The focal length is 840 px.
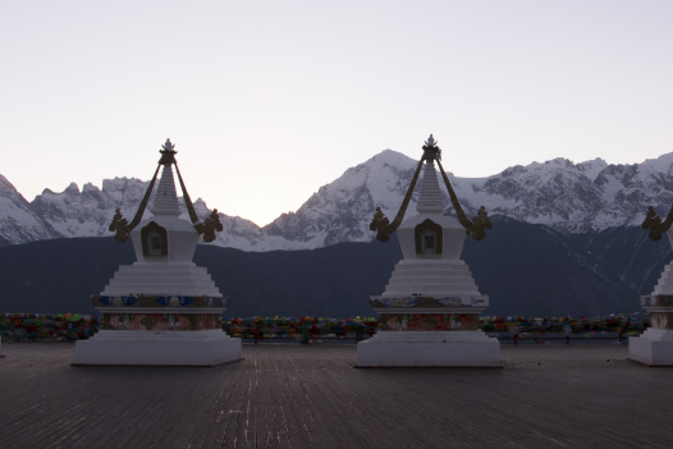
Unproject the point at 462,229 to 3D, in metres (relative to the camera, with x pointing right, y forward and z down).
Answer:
(3.28, 21.60, 0.14)

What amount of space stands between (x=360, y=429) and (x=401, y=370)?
9.19 metres

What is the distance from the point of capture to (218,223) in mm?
24885

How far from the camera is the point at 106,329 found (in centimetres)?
2223

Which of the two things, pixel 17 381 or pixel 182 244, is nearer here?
pixel 17 381

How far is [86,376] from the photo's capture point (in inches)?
708

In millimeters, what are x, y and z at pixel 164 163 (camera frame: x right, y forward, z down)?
(-4850, 24706, -1769)

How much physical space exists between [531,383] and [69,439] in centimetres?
872

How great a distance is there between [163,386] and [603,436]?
29.5ft

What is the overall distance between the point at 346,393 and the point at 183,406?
276 cm

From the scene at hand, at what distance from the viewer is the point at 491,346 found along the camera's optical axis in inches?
784

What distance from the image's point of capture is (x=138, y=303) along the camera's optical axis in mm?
21969

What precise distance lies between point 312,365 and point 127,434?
35.1 feet

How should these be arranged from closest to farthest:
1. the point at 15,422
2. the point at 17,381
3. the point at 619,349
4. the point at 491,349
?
1. the point at 15,422
2. the point at 17,381
3. the point at 491,349
4. the point at 619,349

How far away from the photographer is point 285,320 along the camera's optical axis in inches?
1242

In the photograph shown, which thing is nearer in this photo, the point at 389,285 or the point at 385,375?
the point at 385,375

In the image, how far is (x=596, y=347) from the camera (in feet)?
93.5

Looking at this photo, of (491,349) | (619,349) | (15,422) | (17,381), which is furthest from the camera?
(619,349)

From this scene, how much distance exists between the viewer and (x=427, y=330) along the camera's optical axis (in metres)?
20.4

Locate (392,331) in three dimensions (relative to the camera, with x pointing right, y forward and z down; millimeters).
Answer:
(1378, 20478, 2599)

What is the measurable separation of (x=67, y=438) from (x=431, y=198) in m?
13.9

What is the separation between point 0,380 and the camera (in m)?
17.0

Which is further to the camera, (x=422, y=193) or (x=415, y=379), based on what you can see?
(x=422, y=193)
